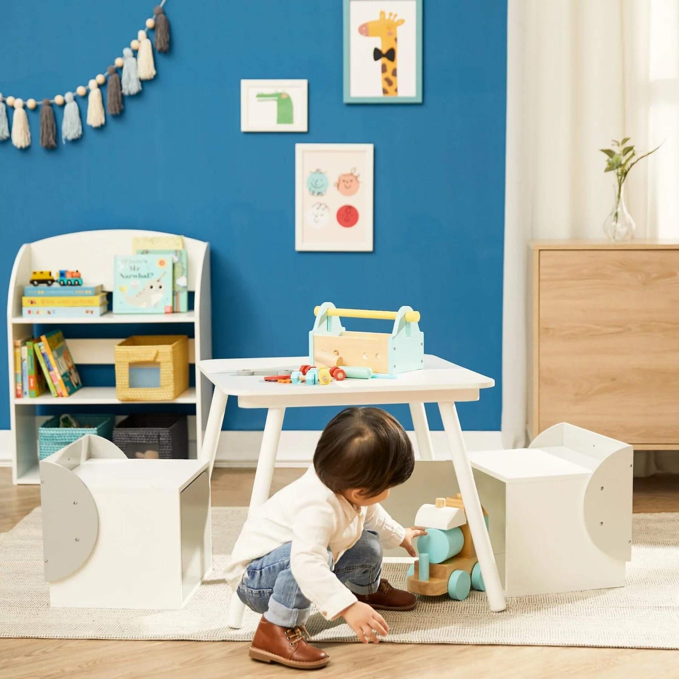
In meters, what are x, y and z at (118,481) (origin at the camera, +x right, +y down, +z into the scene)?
(-0.49, 0.31, 1.95)

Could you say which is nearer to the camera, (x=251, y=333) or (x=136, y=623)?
(x=136, y=623)

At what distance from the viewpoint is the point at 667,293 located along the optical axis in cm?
291

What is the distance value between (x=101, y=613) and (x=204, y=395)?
1318mm

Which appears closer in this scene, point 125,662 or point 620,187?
point 125,662

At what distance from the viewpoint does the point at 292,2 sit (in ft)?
10.7

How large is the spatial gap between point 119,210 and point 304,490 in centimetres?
196

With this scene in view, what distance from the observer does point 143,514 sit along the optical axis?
190cm

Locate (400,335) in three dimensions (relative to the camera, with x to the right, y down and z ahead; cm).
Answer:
(14, -1, 202)

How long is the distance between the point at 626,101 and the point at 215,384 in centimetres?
213

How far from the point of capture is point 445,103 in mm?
3295

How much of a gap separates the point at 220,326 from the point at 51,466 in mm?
1547

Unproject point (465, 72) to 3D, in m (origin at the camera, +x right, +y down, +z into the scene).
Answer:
(0.46, -0.98, 3.28)

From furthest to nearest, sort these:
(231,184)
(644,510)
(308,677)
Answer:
(231,184), (644,510), (308,677)

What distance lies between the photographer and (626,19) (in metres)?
3.24

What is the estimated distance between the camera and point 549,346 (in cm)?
298

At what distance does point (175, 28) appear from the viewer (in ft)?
10.7

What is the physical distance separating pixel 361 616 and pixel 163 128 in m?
2.27

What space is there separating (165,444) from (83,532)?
1.19 meters

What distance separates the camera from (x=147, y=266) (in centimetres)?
317

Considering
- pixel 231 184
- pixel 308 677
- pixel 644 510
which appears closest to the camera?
pixel 308 677

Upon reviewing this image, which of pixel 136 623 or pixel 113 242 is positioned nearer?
pixel 136 623

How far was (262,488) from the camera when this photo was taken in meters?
1.84
